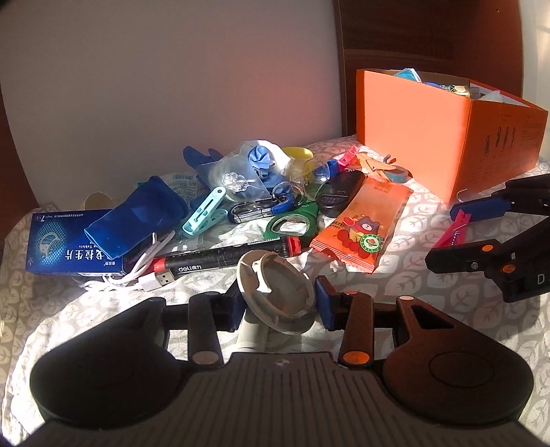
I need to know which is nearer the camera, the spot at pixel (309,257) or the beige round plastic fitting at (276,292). the beige round plastic fitting at (276,292)
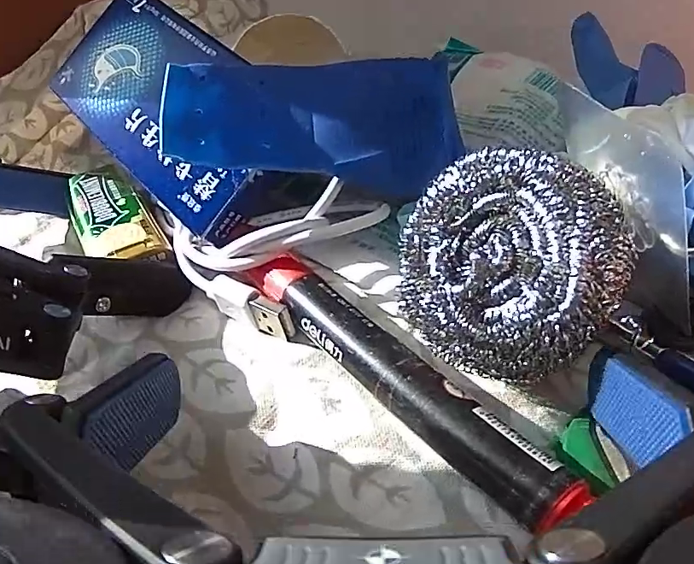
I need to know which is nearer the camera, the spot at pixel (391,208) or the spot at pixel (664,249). the spot at pixel (664,249)
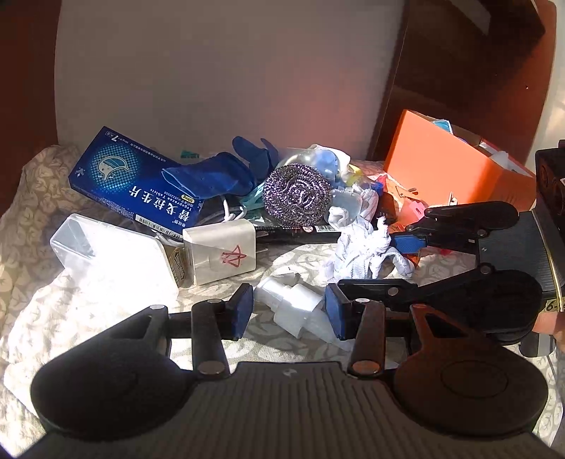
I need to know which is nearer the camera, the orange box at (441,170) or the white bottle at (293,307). the white bottle
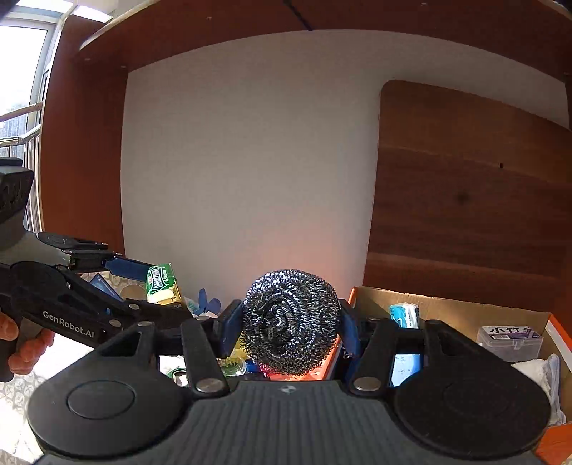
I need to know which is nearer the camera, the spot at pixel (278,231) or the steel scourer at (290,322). the steel scourer at (290,322)
